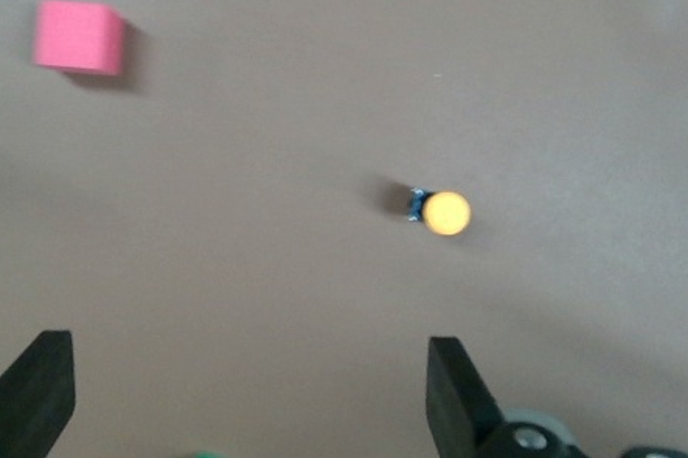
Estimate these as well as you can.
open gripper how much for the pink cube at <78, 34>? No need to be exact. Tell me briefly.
The pink cube at <78, 34>: about 3 inches.
